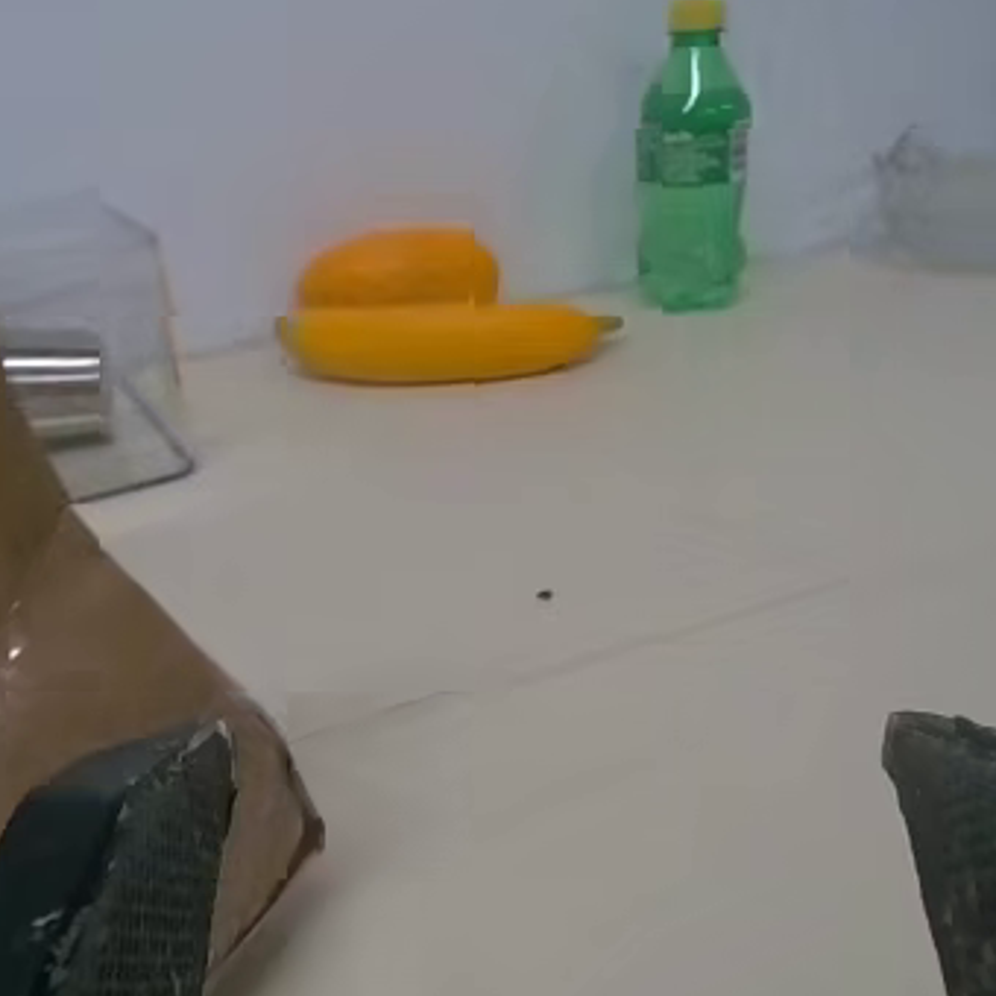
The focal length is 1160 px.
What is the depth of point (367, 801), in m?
0.274
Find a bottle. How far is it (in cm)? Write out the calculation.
Location: (692, 133)
Edge pixels: (639, 150), (744, 154)
Size in pixels = √((744 − 639)² + (154 − 150)²) = 105 px
Real size ≈ 5.8 cm
Distance from the camera = focal length × real size / size in pixels = 1160 × 5.8 / 105 = 64.1 cm
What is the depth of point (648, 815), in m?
0.262
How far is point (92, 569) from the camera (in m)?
0.206
